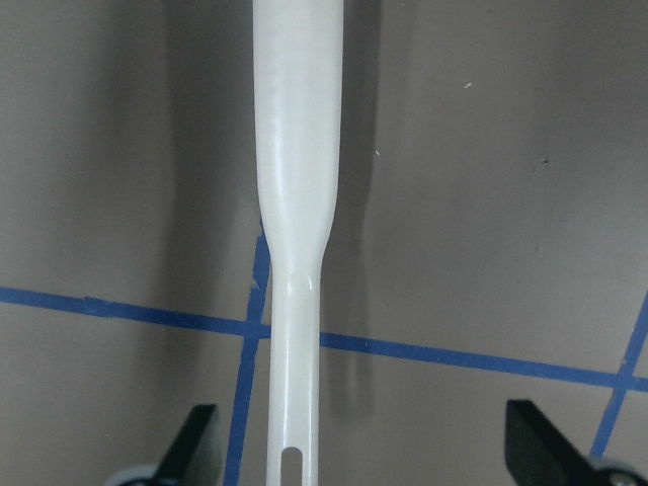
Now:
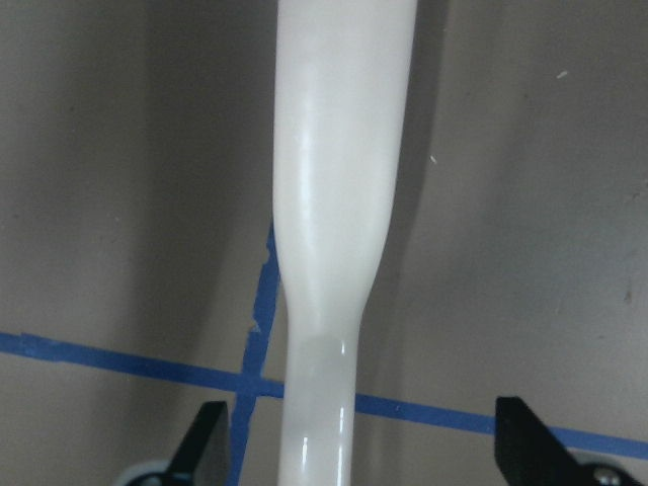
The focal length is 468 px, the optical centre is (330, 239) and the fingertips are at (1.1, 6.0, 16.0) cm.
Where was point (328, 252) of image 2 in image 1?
[296, 219]
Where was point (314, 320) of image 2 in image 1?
[289, 269]
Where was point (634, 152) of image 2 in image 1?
[529, 139]
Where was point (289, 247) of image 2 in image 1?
[269, 216]
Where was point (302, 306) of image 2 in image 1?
[280, 259]
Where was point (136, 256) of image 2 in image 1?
[165, 236]
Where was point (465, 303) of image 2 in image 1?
[410, 260]
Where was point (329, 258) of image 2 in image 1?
[297, 223]
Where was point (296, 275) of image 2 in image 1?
[275, 235]
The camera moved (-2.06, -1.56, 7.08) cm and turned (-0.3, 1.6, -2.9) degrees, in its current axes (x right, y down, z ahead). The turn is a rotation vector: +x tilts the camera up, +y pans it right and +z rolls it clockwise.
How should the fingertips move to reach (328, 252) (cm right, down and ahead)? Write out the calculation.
In image 1: (296, 219)
Lens distortion: small
Corrected for the turn = (296, 219) rotated by (0.3, -1.6, 2.9) degrees = (284, 214)
Disparity in x = 284 - 328 = -44 px
Pixels from centre = 284 - 330 = -46 px
Depth = (focal length * move right - pixels from centre * move ahead) / disparity = (468 * (-2.06) - (-46) * 7.08) / (-44) = (-964.08 - (-325.68)) / (-44) = -638.4 / (-44) = 14.5 cm
Right of the camera = (x - centre x) * depth / focal length = (328 - 330) * 14.5 / 468 = -0.1 cm
Down from the camera = (y - centre y) * depth / focal length = (252 - 239) * 14.5 / 468 = 0.4 cm
Offset = (right, down, depth) - fingertips = (-0.1, 0.4, 14.5) - (1.1, 6.0, 16.0) = (-1.2, -5.6, -1.5) cm
Would the fingertips close on that exact spot? no
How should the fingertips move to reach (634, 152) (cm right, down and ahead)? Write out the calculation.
In image 1: (529, 139)
Lens distortion: small
Corrected for the turn = (529, 139) rotated by (0.3, -1.6, 2.9) degrees = (519, 147)
Disparity in x = 519 - 634 = -115 px
Pixels from centre = 519 - 330 = 189 px
Depth = (focal length * move right - pixels from centre * move ahead) / disparity = (468 * (-2.06) - 189 * 7.08) / (-115) = (-964.08 - 1338.12) / (-115) = -2302.2 / (-115) = 20.0 cm
Right of the camera = (x - centre x) * depth / focal length = (634 - 330) * 20.0 / 468 = 13.0 cm
Down from the camera = (y - centre y) * depth / focal length = (152 - 239) * 20.0 / 468 = -3.7 cm
Offset = (right, down, depth) - fingertips = (13.0, -3.7, 20.0) - (1.1, 6.0, 16.0) = (11.9, -9.7, 4.0) cm
Would the fingertips close on that exact spot? no
